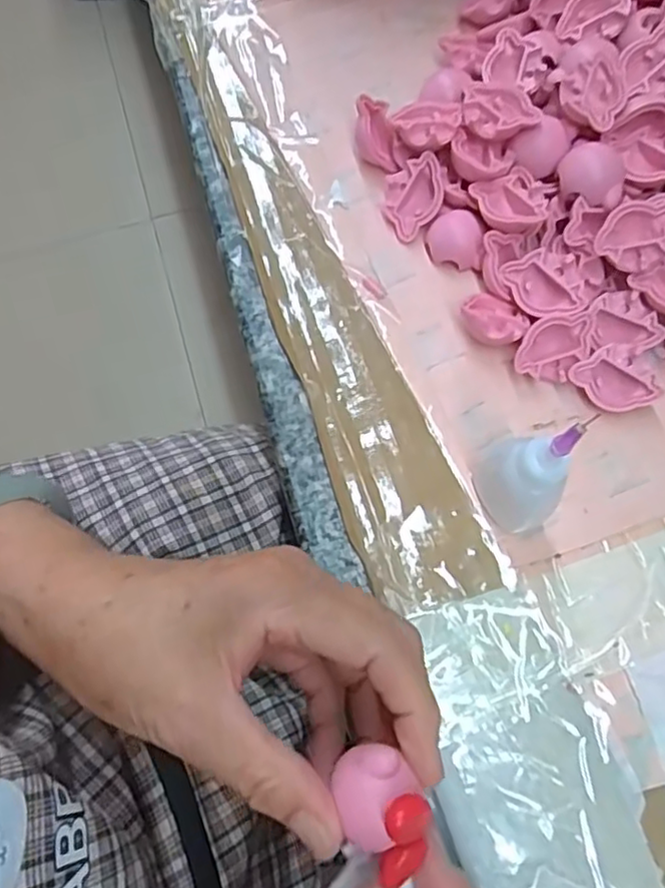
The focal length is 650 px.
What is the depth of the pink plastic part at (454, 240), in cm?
31.0
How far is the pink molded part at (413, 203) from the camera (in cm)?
31.2
